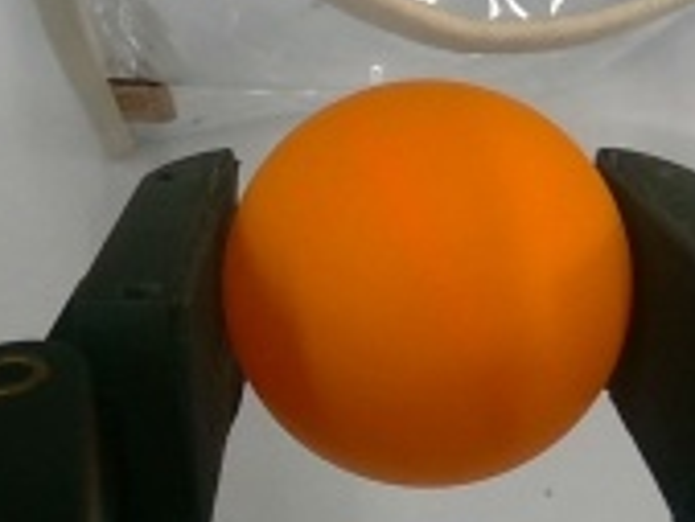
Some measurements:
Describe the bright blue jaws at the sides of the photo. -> The jaws at the sides are not bright blue but a very dark, blackish green.
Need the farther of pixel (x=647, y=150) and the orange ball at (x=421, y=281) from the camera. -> pixel (x=647, y=150)
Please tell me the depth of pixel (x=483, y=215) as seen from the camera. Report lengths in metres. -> 0.087 m
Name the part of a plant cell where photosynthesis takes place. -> Photosynthesis takes place in the chloroplasts.
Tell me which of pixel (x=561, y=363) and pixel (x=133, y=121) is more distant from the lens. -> pixel (x=133, y=121)
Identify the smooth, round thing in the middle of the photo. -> It is an orange ball.
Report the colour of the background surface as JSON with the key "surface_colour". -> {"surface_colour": "whitish grey"}
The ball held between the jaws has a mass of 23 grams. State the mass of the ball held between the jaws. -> The ball has a mass of 23 grams.
